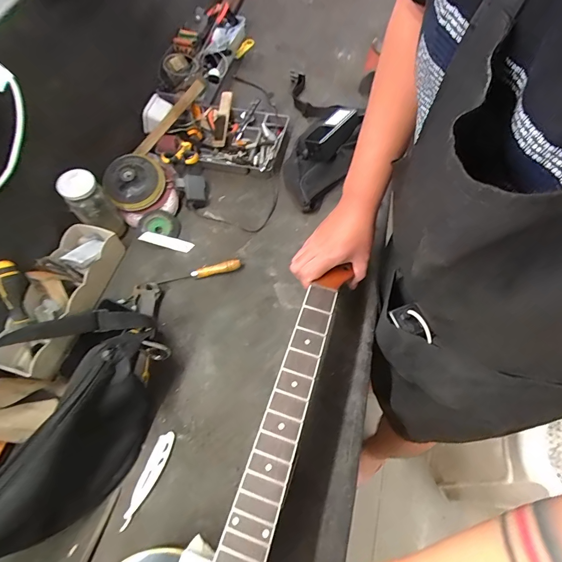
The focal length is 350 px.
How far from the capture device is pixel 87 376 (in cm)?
43.9

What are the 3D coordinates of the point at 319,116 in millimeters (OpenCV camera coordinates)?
(92, -389, 825)

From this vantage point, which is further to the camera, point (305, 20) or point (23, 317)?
point (305, 20)

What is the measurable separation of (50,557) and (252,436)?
1.013 ft

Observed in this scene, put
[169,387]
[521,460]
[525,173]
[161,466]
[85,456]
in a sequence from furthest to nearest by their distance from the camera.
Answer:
[521,460] → [169,387] → [161,466] → [85,456] → [525,173]

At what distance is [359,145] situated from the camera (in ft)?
1.645

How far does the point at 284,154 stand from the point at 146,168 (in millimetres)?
291

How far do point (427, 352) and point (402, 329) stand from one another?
0.141ft

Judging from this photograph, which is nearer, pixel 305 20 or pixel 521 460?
pixel 521 460

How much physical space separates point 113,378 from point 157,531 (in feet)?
0.740

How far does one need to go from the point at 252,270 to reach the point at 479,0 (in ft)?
1.669

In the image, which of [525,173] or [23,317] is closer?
[525,173]

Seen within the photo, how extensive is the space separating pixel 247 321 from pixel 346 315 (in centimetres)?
17.8

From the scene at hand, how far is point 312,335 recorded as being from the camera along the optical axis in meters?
0.495

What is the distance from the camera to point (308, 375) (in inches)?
18.58

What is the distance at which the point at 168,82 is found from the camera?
841 millimetres

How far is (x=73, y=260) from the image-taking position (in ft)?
1.941

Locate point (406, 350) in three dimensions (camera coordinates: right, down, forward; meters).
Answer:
(0.185, 0.102, 0.512)

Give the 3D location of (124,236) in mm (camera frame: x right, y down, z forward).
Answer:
(-314, -89, 699)

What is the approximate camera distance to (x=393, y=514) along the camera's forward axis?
1065 mm

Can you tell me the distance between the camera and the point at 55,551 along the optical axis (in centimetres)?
47.5

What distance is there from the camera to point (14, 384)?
538 mm

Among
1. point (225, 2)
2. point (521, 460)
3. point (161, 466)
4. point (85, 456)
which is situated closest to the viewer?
point (85, 456)
